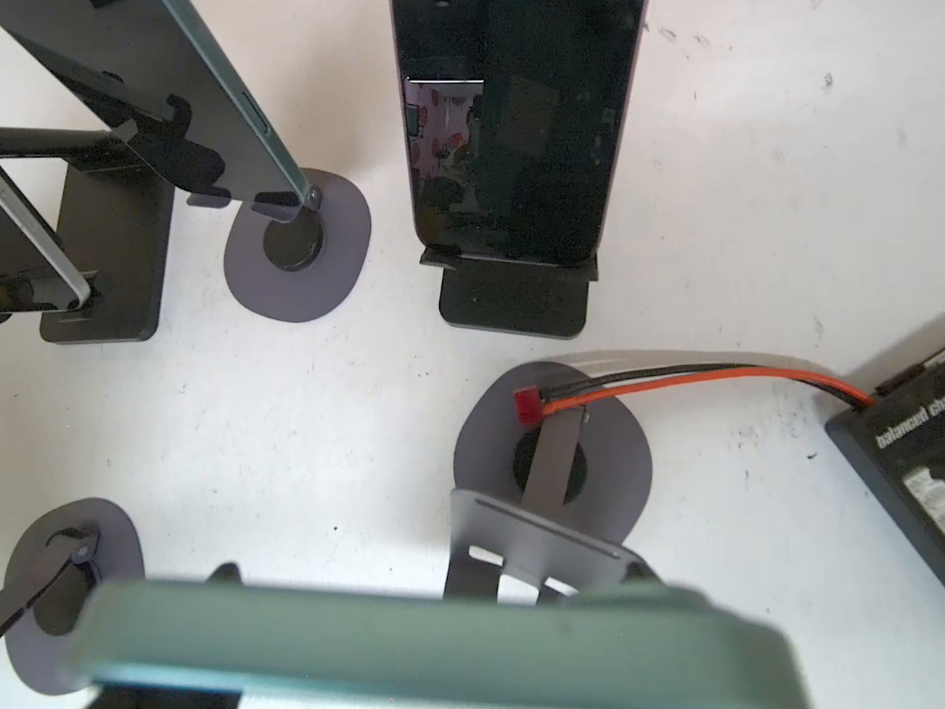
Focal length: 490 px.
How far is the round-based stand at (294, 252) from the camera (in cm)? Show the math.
Physical size ~ 8.2 cm
Opposite edges: (271, 318), (323, 171)
Size in pixels = sqrt((323 - 271)**2 + (318 - 171)**2) = 156 px
Depth = focal length * physical size / size in pixels = 490 * 8.2 / 156 = 25.8 cm
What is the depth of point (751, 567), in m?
0.199
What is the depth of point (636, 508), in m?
0.210
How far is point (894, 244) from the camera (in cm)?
21.6
